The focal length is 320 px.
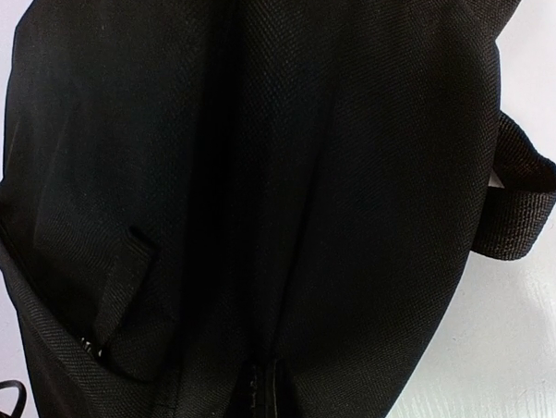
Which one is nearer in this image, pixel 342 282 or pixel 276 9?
pixel 276 9

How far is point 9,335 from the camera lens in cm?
47.4

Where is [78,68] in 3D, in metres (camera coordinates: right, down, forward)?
(-0.091, -0.064, 0.115)

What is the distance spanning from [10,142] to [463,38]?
0.800 ft

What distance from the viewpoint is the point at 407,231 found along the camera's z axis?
100 millimetres

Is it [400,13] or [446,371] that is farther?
[446,371]

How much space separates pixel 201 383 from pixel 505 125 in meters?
0.154

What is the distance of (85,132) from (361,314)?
13.0 centimetres

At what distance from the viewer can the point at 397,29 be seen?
9.2cm

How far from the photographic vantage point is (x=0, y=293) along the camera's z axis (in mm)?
496

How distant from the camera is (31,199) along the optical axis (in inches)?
5.48

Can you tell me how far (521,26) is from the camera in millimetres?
102

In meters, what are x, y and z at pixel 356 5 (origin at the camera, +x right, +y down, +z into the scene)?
(0.026, -0.067, 0.089)

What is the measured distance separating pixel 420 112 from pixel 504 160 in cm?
4.0

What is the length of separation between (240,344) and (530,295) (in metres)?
0.119

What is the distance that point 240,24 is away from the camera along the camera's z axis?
8.4 centimetres

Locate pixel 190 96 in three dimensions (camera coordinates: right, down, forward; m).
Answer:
(-0.027, -0.035, 0.093)

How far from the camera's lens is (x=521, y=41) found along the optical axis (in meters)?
0.103

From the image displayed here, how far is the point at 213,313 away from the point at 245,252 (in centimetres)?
2.7

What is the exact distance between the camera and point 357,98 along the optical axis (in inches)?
3.92
